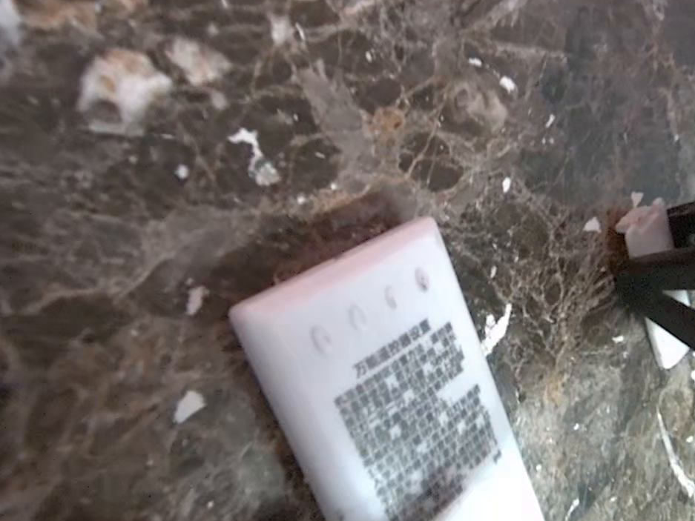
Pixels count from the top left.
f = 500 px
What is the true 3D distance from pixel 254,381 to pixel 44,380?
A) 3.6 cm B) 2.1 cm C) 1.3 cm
A
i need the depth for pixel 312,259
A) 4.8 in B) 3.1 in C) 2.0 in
A
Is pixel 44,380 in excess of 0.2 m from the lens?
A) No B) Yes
A
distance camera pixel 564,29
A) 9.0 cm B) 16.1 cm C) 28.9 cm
B
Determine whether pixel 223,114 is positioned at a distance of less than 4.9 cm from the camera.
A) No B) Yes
A
